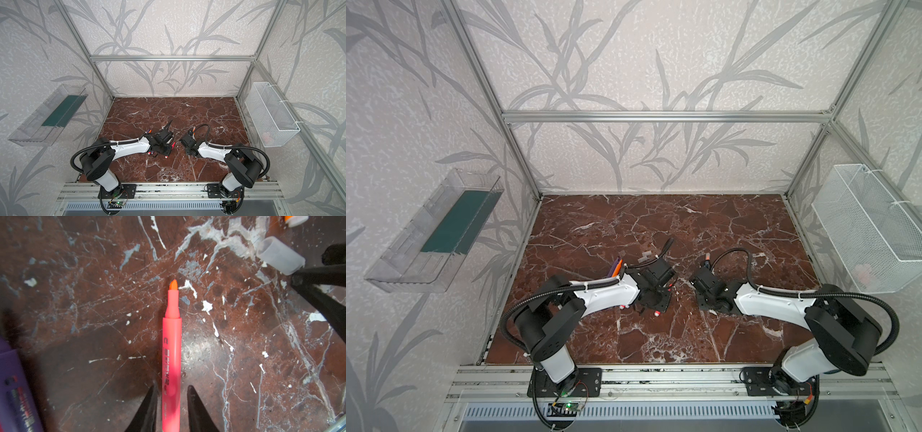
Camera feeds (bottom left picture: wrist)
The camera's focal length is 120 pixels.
<question>How far is it from the fingertips to the pink-red pen at pixel x=171, y=356? In millimetres, please. Leave out the unit.</question>
<answer>28</answer>
